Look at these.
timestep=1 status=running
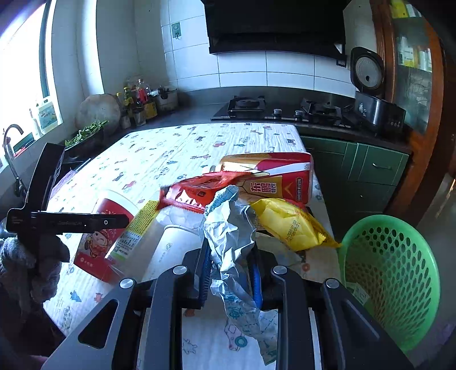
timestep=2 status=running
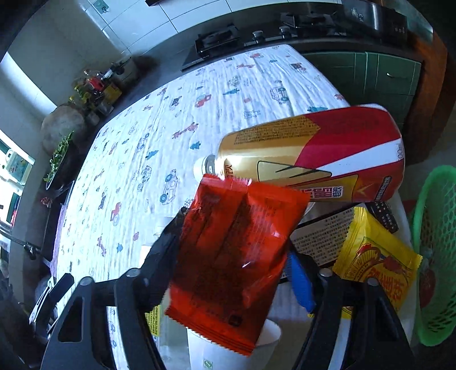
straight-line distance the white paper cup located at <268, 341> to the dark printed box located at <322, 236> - 10.7 centimetres
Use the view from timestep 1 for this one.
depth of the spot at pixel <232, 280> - 8.4 centimetres
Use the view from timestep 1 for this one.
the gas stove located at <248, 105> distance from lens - 87.0 centimetres
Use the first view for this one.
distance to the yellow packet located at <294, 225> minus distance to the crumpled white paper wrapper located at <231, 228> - 7.2 centimetres
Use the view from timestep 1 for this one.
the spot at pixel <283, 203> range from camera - 18.8 centimetres
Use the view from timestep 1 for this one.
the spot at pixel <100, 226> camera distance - 16.1 centimetres
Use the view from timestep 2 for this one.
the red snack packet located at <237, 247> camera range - 10.1 centimetres
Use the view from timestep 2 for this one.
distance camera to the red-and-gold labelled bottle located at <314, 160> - 9.7 centimetres
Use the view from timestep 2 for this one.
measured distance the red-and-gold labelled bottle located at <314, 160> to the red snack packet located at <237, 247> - 7.1 centimetres
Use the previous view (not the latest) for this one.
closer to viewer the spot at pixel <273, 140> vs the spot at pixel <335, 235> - the spot at pixel <273, 140>
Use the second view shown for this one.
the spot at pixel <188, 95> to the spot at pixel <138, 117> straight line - 17.3 centimetres
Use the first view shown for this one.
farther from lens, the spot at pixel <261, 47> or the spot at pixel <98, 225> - the spot at pixel <261, 47>
